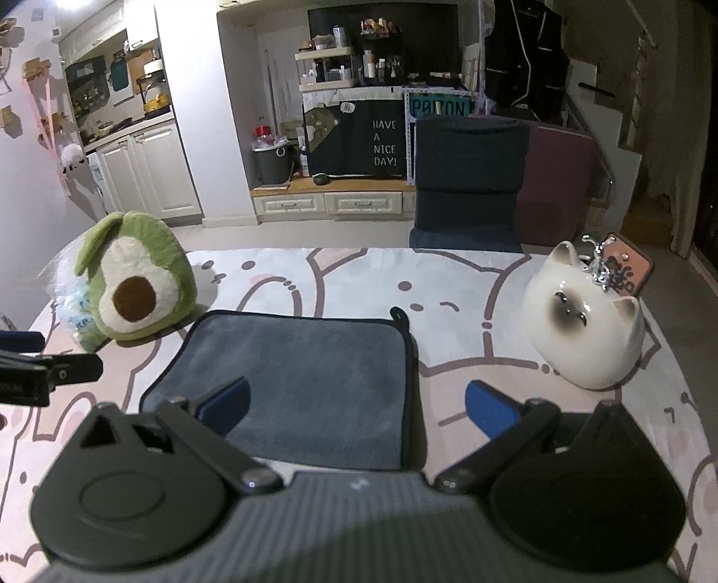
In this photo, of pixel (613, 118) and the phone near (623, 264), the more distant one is pixel (613, 118).
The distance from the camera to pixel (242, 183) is 7 feet.
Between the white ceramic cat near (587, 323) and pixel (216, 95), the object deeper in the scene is pixel (216, 95).
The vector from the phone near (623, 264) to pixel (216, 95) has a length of 7 feet.
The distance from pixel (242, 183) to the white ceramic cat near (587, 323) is 7 feet.
